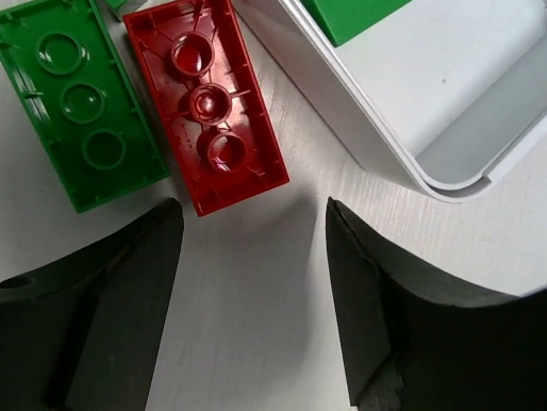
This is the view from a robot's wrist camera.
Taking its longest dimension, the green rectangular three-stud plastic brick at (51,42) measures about 61 millimetres.
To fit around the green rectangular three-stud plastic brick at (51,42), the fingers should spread 30 millimetres.
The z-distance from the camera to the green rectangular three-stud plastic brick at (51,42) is 122 millimetres.
